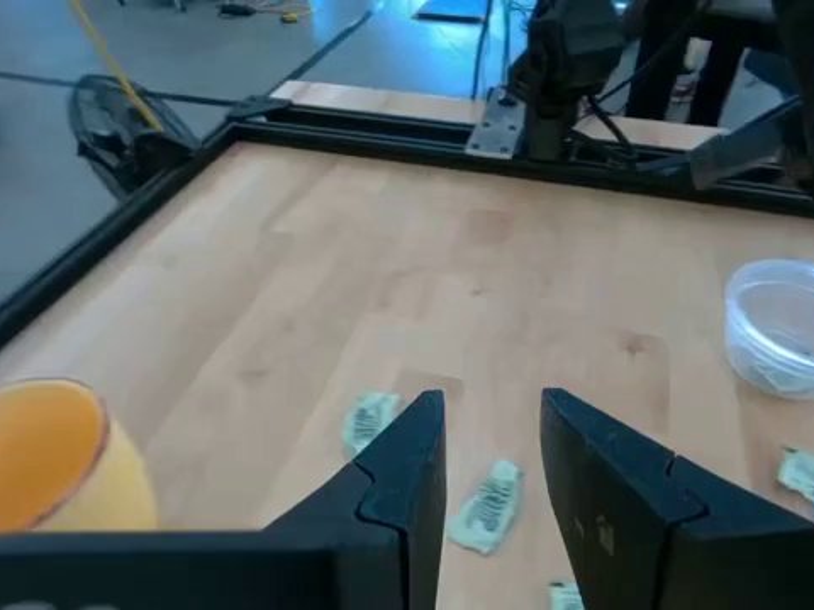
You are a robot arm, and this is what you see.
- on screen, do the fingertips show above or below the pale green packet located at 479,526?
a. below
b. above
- b
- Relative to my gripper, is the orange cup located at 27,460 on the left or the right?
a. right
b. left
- b
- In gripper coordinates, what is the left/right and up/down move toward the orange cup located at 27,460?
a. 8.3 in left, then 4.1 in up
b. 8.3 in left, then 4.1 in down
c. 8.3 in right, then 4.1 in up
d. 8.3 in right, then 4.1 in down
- b
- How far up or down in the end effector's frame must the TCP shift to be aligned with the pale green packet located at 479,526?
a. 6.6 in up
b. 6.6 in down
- b
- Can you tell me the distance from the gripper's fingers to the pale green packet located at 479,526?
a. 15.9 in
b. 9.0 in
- b
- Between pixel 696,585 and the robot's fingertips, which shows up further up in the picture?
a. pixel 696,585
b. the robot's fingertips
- b
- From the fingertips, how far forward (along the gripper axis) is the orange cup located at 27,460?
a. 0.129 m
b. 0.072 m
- a
